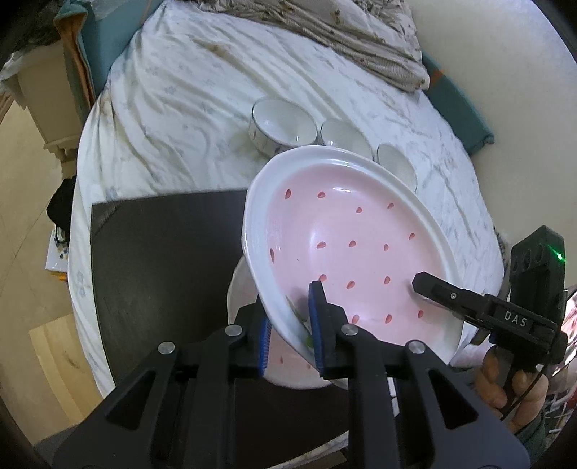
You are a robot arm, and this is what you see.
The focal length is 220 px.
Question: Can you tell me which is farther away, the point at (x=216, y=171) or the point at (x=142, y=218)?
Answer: the point at (x=216, y=171)

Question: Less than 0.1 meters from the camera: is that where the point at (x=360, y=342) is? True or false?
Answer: true

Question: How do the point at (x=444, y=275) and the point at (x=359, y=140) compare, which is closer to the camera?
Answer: the point at (x=444, y=275)

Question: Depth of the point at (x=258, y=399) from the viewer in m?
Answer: about 0.211 meters

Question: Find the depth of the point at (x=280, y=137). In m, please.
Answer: about 0.354 meters

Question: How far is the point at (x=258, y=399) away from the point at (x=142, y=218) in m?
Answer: about 0.261 meters

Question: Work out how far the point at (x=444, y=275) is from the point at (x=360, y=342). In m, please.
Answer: about 0.175 meters

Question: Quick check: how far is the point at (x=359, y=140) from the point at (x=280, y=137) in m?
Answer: about 0.158 meters

